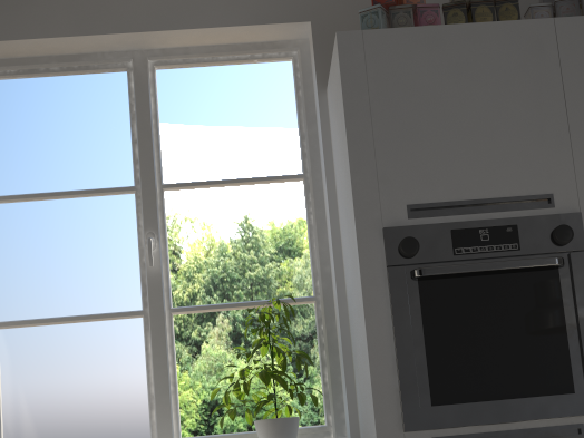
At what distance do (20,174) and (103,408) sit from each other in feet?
3.02

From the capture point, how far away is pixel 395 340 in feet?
9.42

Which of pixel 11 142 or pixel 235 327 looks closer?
pixel 11 142

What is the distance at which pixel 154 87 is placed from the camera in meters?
3.77

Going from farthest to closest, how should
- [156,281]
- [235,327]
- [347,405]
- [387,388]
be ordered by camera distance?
[235,327] → [156,281] → [347,405] → [387,388]

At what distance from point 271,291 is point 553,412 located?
9.62 meters

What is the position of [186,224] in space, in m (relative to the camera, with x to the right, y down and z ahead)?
(-1.29, 0.07, 12.24)

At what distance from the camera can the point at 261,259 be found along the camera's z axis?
40.9 ft

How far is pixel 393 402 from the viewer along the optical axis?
284 centimetres

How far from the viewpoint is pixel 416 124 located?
3.04 meters

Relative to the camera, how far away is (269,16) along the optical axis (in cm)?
367

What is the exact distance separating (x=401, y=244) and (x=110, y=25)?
1.44 m

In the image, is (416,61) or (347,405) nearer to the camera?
(416,61)

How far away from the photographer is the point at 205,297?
12.1m

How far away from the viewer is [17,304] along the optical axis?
3585mm

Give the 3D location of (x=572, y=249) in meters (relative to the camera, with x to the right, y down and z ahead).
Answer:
(0.84, 0.09, 2.95)

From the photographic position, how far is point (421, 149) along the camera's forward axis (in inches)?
119

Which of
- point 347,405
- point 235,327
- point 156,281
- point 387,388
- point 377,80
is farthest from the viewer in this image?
point 235,327

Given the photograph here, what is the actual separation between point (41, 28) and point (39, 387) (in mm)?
1284

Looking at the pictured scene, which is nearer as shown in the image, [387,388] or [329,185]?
[387,388]

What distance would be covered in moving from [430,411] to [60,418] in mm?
1404

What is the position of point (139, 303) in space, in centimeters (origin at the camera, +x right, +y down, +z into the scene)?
(-55, 31, 360)

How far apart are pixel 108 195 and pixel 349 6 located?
113cm
